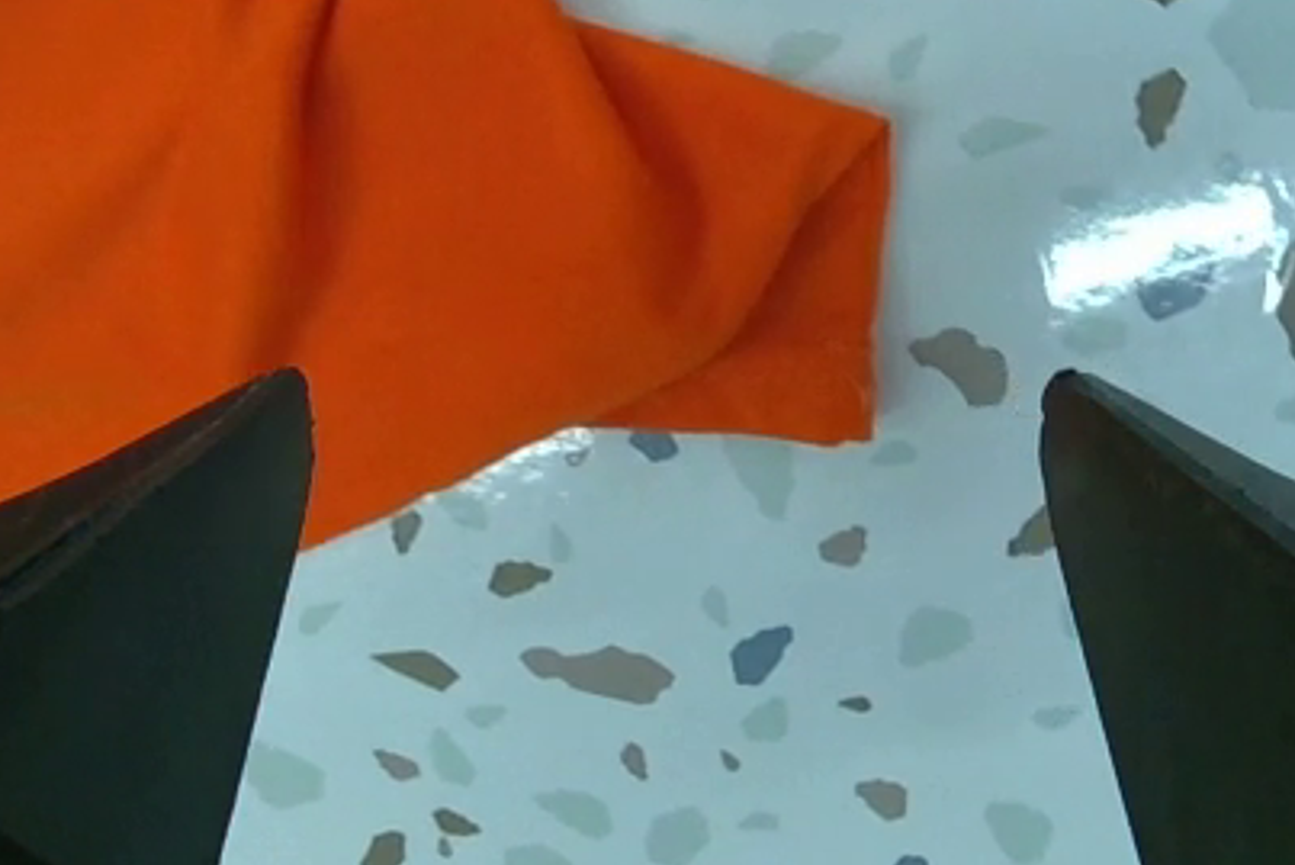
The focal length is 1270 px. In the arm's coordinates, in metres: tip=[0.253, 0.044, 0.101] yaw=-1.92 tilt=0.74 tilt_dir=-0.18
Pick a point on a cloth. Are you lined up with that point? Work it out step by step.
Cloth: at (85, 88)
Spot straight below the gripper: (748, 287)
Error right in the picture ≈ -0.130 m
Error up in the picture ≈ 0.036 m
Picture right, in the arm's axes = (cos(yaw), sin(yaw)) = (cos(-1.92), sin(-1.92)) = (-0.342, -0.940)
Picture up, in the arm's axes = (-sin(yaw), cos(yaw)) = (0.940, -0.342)
Move = error right * picture right + error up * picture up = -0.130 * (-0.342, -0.940) + 0.036 * (0.940, -0.342) = (0.078, 0.110) m
Goal = tip + move = (0.253, 0.044) + (0.078, 0.110) = (0.331, 0.154) m
Distance to move = sqrt(0.078^2 + 0.110^2) = 0.135 m
Lined up (within 0.02 m)? 0.135 >= 0.02, so no
